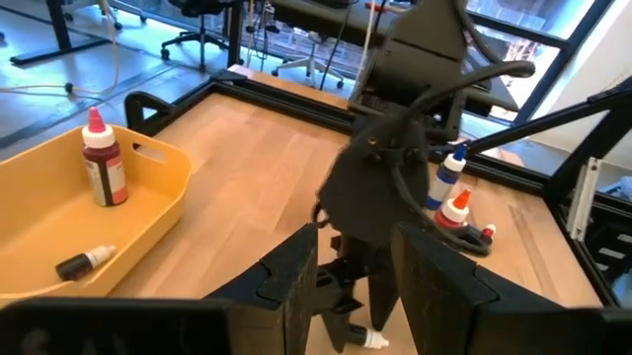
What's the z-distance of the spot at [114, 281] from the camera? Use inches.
The depth is 11.4 inches.
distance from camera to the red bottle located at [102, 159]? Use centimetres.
34.3 centimetres.
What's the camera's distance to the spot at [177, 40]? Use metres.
Around 2.943 metres.
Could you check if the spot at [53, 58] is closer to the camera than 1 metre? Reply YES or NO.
NO
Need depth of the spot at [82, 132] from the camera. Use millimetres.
333 millimetres.
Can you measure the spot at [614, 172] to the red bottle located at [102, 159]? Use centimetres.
294.9 centimetres or so.
